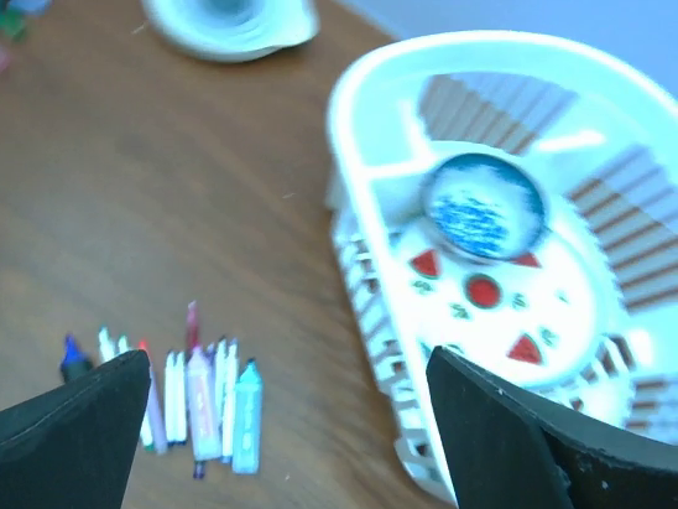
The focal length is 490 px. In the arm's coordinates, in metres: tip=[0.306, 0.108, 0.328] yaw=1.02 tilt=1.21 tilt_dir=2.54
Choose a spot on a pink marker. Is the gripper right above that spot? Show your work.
Pink marker: at (205, 441)
Going straight down, the gripper lands at: (244, 427)
Offset right in the image ~ -0.033 m
Offset up in the image ~ -0.012 m
Image right, in the arm's axes = (cos(yaw), sin(yaw)) = (cos(1.02), sin(1.02)) = (0.523, 0.852)
Image up, in the arm's axes = (-sin(yaw), cos(yaw)) = (-0.852, 0.523)
Move = offset right * image right + offset up * image up = -0.033 * (0.523, 0.852) + (-0.012) * (-0.852, 0.523) = (-0.007, -0.034) m
Target = tip + move = (0.306, 0.108) + (-0.007, -0.034) = (0.299, 0.074) m
Distance to move = sqrt((-0.007)**2 + (-0.034)**2) = 0.035 m
Lined up (within 0.02 m)? 0.035 >= 0.02, so no
